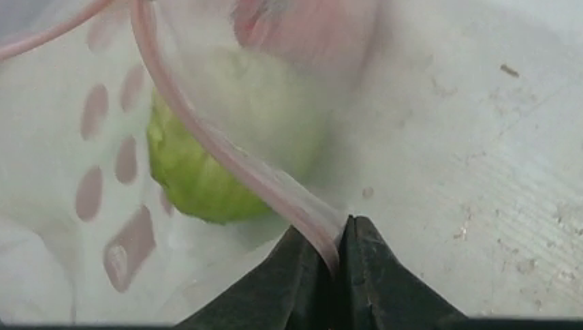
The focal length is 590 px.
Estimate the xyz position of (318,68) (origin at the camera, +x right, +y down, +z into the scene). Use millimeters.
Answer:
(17, -59, 360)

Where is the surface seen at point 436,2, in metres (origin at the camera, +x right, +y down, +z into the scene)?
(0.093, -0.104, 0.368)

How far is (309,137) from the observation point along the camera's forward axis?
0.359 m

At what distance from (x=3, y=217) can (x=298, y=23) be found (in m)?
0.296

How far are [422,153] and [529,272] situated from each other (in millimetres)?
90

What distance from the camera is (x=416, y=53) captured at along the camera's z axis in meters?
0.364

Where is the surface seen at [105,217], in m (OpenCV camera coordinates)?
(-0.128, 0.036, 0.426)

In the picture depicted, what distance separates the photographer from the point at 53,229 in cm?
45.5

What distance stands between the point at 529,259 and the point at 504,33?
0.440 feet

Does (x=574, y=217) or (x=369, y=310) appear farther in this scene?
(x=574, y=217)

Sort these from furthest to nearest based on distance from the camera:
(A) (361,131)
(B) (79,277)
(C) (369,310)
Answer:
(B) (79,277) → (A) (361,131) → (C) (369,310)

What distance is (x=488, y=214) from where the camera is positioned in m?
0.319

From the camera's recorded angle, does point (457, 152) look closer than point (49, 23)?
Yes

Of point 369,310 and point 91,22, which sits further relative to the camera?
point 91,22

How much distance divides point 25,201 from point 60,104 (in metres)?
0.080

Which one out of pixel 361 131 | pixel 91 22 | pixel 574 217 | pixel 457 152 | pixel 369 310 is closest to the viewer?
pixel 369 310

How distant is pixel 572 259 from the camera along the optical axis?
0.293 m

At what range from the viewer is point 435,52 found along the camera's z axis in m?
0.359

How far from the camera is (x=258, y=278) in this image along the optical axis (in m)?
0.098

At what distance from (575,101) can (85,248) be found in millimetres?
337

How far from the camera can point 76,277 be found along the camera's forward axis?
1.419ft

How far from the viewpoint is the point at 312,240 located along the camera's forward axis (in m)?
0.119

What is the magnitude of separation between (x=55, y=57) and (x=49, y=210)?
0.132 meters
